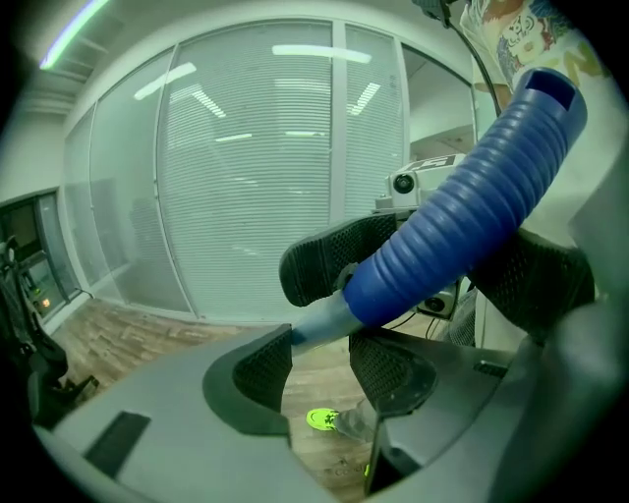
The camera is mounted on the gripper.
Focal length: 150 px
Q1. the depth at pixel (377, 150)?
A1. ~814 mm

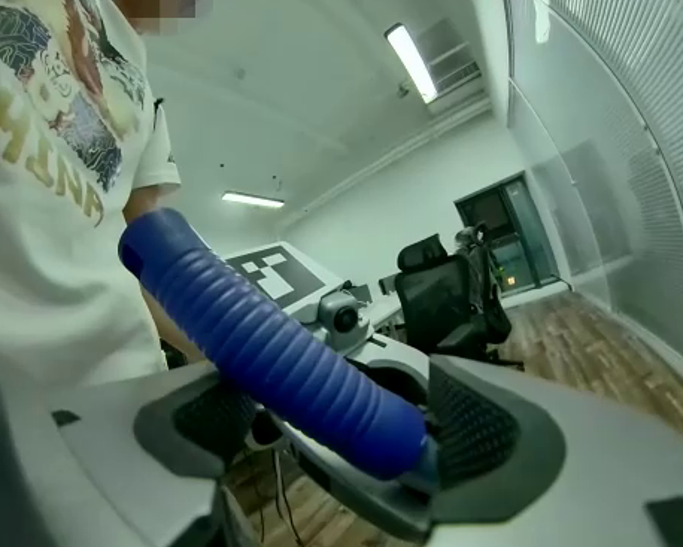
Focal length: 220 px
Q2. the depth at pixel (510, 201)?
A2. ~3052 mm

